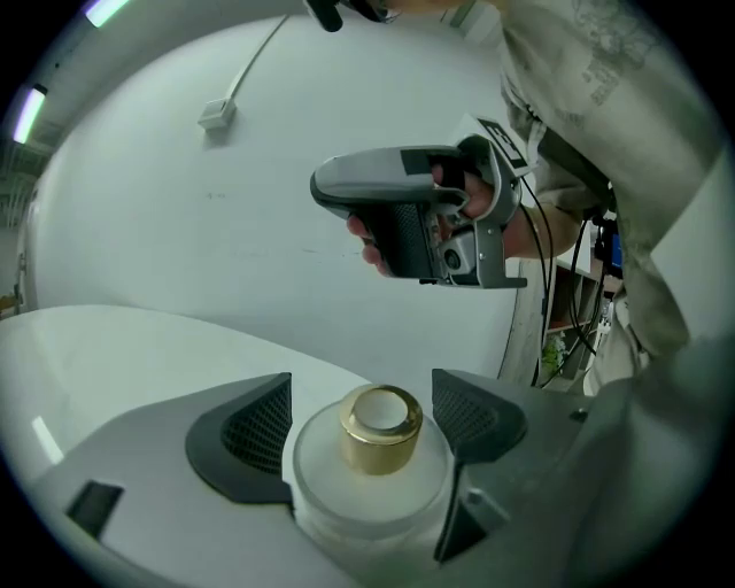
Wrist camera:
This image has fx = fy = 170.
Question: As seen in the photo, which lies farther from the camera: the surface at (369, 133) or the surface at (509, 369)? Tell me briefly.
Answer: The surface at (509, 369) lies farther out.

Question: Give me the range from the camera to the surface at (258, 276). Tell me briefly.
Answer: About 14.4 inches.

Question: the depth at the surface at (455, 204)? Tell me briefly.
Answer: Roughly 4.8 inches.

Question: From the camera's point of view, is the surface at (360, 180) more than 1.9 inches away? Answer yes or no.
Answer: yes

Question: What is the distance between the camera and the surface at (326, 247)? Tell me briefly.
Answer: It's about 15.2 inches away.

